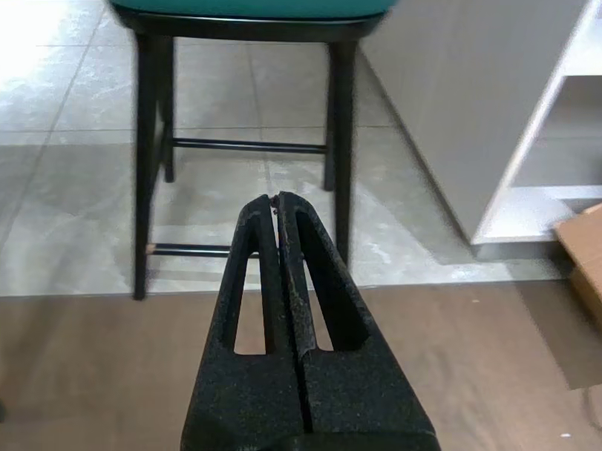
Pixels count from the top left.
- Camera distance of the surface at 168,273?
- 95.4 cm
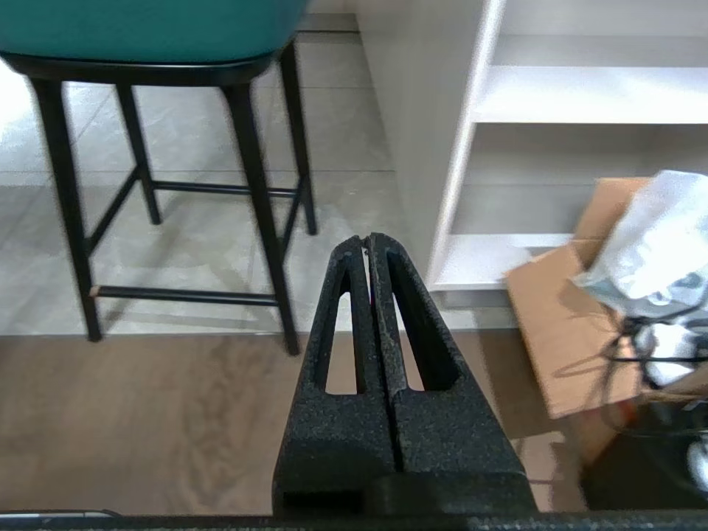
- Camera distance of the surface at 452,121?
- 71.3 cm
